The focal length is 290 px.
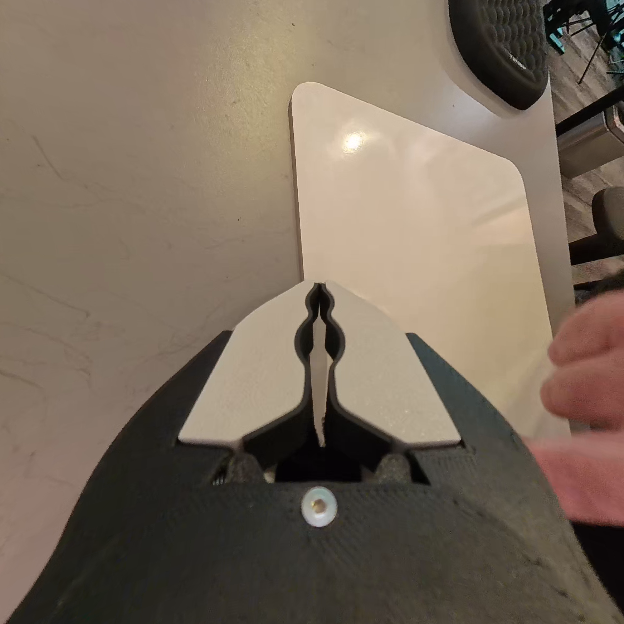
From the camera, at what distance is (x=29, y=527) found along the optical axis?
0.304 ft

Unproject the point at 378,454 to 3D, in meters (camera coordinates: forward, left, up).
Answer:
(0.067, -0.016, -0.033)

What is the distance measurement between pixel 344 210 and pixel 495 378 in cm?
15.7

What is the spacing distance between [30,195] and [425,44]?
11.10 inches

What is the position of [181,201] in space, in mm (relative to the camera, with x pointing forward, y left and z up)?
(127, 56, 48)

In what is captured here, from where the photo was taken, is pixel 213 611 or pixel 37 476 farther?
pixel 37 476

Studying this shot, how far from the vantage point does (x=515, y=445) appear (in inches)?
2.42

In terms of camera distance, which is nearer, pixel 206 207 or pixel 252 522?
pixel 252 522

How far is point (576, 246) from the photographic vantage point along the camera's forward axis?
458 millimetres

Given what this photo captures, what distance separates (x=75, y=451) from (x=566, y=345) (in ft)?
0.631

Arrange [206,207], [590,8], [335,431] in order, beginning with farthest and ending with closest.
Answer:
[590,8]
[206,207]
[335,431]

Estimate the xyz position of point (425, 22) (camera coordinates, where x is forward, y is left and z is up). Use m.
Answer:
(0.229, -0.094, 0.236)

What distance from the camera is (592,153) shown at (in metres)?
1.877

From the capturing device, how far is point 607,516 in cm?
8.5

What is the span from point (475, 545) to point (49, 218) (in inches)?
5.96

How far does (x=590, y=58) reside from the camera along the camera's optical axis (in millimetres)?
2701

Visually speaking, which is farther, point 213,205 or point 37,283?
point 213,205

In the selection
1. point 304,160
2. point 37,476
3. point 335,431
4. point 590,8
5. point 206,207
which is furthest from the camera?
point 590,8

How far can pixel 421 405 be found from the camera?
0.070 metres

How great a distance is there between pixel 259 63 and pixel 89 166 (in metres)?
0.104

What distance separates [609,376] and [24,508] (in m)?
0.200

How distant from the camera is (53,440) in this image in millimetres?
98

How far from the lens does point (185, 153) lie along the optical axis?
0.130 metres
